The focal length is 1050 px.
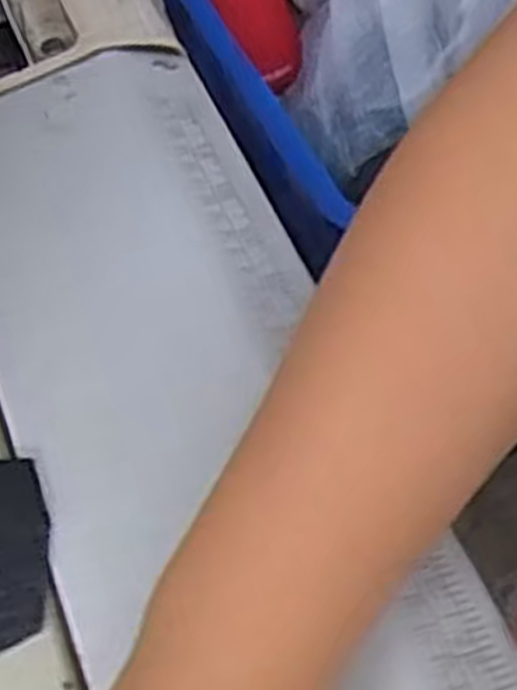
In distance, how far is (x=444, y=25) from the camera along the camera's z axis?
69.8 cm

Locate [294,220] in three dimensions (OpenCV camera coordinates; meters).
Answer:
(0.020, -0.069, 0.584)

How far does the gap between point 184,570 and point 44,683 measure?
76 millimetres

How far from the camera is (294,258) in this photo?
1.362 feet

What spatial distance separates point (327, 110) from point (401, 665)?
474 millimetres

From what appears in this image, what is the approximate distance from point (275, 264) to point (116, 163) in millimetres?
83

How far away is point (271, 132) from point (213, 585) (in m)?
0.397

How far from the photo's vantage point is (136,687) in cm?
27.5

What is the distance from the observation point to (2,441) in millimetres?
377

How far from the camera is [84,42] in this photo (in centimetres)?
46.4

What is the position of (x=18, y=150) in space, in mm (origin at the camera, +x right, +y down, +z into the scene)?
(-100, -81, 445)

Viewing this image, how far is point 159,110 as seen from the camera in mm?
452

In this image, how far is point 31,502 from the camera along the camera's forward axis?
0.360 metres

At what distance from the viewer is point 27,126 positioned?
452mm

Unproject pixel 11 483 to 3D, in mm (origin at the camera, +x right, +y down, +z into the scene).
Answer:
(-82, 46, 364)

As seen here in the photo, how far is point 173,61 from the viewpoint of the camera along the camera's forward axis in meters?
0.475

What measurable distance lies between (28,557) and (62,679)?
1.61 inches
